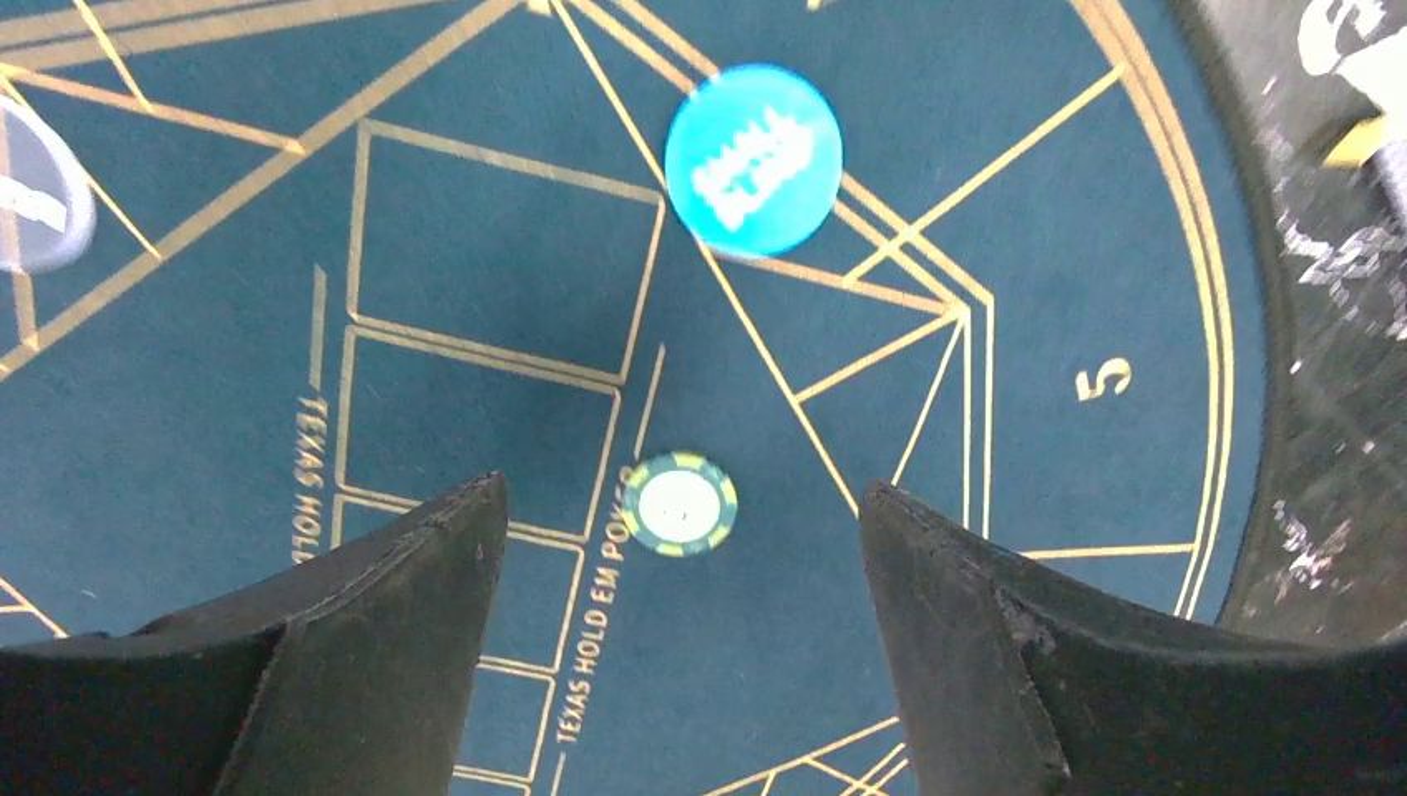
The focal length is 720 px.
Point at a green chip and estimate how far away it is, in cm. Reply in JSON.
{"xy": [681, 496], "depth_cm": 24.8}
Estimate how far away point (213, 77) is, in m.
0.200
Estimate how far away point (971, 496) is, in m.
0.250
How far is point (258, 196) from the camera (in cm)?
21.3
